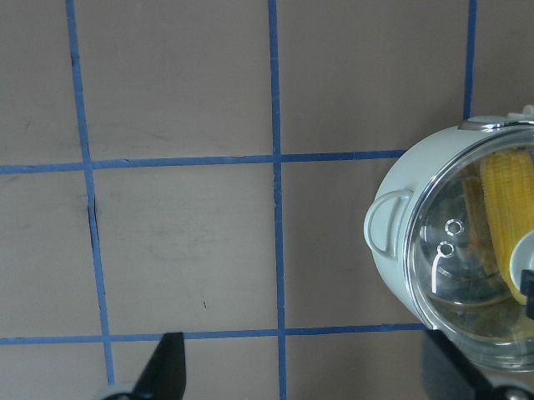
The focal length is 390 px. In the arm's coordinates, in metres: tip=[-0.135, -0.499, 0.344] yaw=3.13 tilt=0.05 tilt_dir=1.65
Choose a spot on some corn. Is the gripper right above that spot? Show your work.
Corn: pixel (506, 170)
Where the gripper would land: (277, 204)
Gap right in the picture ≈ 0.236 m
Gap up in the picture ≈ 0.050 m
Picture right, in the arm's axes = (cos(yaw), sin(yaw)) = (cos(3.13), sin(3.13)) = (-1.000, 0.012)
Picture up, in the arm's axes = (-sin(yaw), cos(yaw)) = (-0.012, -1.000)
Move = gap right × picture right + gap up × picture up = 0.236 × (-1.000, 0.012) + 0.050 × (-0.012, -1.000) = (-0.237, -0.047) m
Goal = tip + move = (-0.135, -0.499) + (-0.237, -0.047) = (-0.372, -0.546) m
Distance to move = √((-0.237)² + (-0.047)²) = 0.242 m
Lined up (within 0.02 m)? 0.242 ≥ 0.02, so no
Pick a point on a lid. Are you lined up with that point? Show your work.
Lid: pixel (473, 214)
Where the gripper would land: (277, 204)
Gap right in the picture ≈ 0.230 m
Gap up in the picture ≈ -0.006 m
Picture right, in the arm's axes = (cos(yaw), sin(yaw)) = (cos(3.13), sin(3.13)) = (-1.000, 0.012)
Picture up, in the arm's axes = (-sin(yaw), cos(yaw)) = (-0.012, -1.000)
Move = gap right × picture right + gap up × picture up = 0.230 × (-1.000, 0.012) + (-0.006) × (-0.012, -1.000) = (-0.230, 0.009) m
Goal = tip + move = (-0.135, -0.499) + (-0.230, 0.009) = (-0.365, -0.490) m
Distance to move = √((-0.230)² + 0.009²) = 0.230 m
Lined up (within 0.02 m)? 0.230 ≥ 0.02, so no
